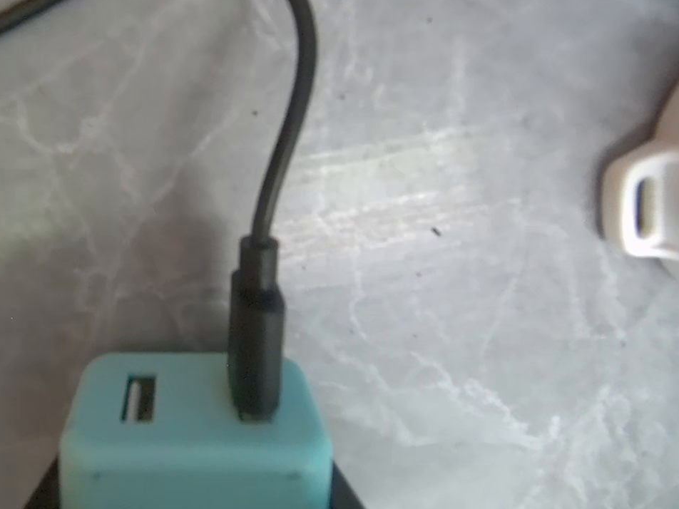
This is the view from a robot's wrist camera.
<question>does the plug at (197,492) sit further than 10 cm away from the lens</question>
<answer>no</answer>
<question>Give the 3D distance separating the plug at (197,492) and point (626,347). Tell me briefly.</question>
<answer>I get 10.3 cm.</answer>
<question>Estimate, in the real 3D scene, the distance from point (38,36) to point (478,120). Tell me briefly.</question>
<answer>It comes to 8.0 cm.</answer>
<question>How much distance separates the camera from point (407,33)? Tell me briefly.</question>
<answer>Somewhere near 8.8 cm.</answer>
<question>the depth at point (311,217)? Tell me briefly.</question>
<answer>That's 9.3 cm.</answer>
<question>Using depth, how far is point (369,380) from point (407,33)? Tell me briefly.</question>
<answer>Close to 6.5 cm.</answer>
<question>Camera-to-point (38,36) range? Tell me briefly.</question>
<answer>Maybe 6.3 cm.</answer>
